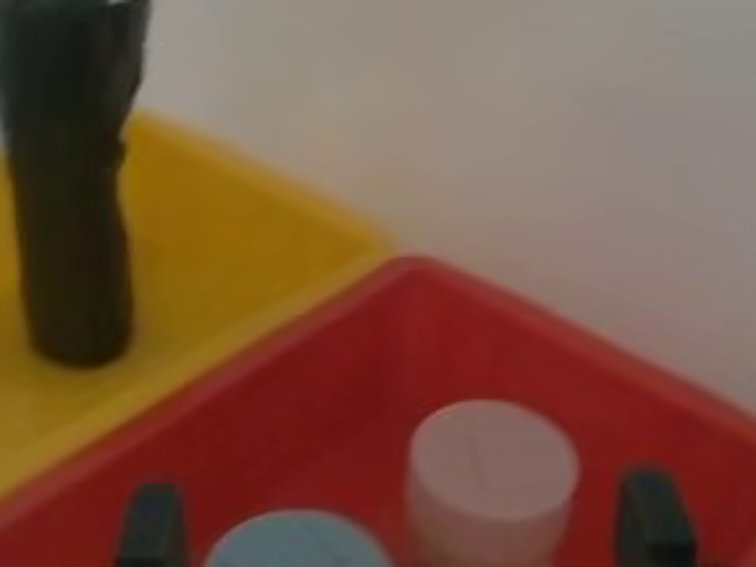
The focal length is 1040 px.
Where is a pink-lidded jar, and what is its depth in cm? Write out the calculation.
Pixel: (494, 468)
Edge pixels: (409, 533), (558, 544)
Size in the image = √((558 - 409)² + (544 - 533)²) = 149 px
Physical size ≈ 4.5 cm
Distance from the camera = focal length × physical size / size in the image = 1040 × 4.5 / 149 = 31.4 cm
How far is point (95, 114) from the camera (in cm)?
38.9
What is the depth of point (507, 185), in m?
0.482
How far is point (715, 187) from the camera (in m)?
0.413
